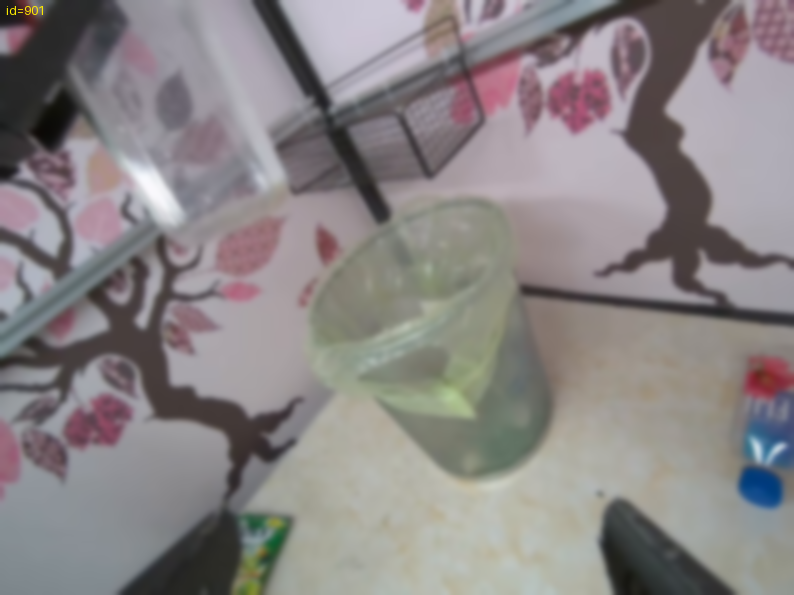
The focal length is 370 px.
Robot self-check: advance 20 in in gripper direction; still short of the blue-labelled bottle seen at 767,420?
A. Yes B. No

B

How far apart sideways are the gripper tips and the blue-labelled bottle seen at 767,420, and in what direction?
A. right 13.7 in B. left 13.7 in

A

